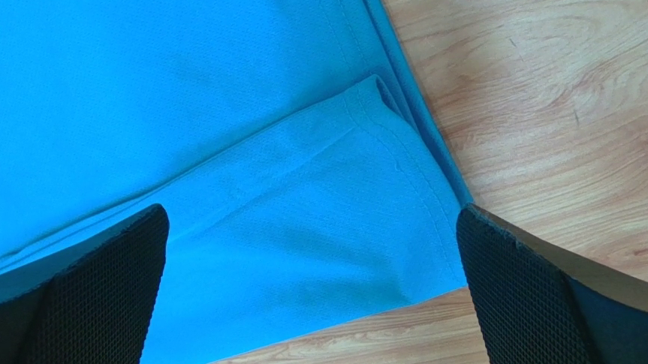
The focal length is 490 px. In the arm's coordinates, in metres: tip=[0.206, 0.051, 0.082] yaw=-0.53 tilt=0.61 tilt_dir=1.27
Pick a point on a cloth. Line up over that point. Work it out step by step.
Cloth: pixel (121, 49)
Going straight down, the gripper lands at: (341, 148)
Error right in the picture ≈ -0.103 m
Error up in the picture ≈ 0.043 m
Picture right, in the arm's axes = (cos(yaw), sin(yaw)) = (cos(-0.53), sin(-0.53)) = (0.863, -0.506)
Picture up, in the arm's axes = (-sin(yaw), cos(yaw)) = (0.506, 0.863)
Move = error right × picture right + error up × picture up = -0.103 × (0.863, -0.506) + 0.043 × (0.506, 0.863) = (-0.067, 0.089) m
Target = tip + move = (0.206, 0.051) + (-0.067, 0.089) = (0.139, 0.140) m
Distance to move = √((-0.067)² + 0.089²) = 0.111 m
Lined up before moving (within 0.02 m)? 0.111 ≥ 0.02, so no
